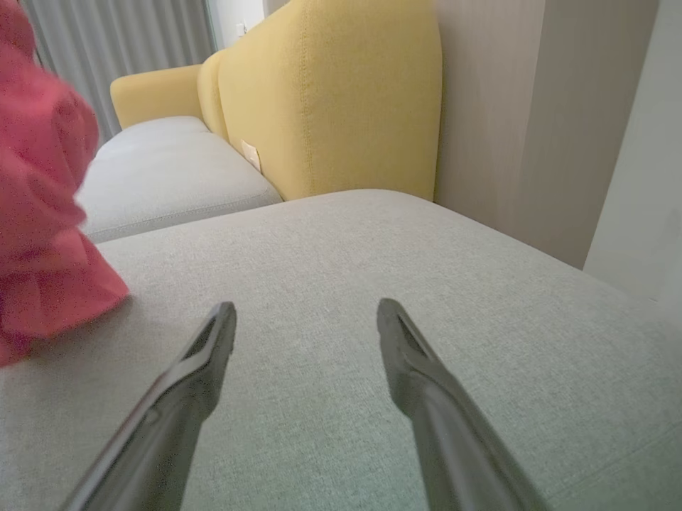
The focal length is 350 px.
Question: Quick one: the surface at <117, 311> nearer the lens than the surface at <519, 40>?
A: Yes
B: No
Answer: A

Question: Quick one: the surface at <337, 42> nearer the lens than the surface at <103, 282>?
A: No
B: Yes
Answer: A

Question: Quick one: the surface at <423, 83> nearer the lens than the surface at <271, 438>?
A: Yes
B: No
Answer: B

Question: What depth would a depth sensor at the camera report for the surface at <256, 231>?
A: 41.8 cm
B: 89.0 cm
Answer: A

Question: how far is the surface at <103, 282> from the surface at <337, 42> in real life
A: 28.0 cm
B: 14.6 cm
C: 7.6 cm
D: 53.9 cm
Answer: D

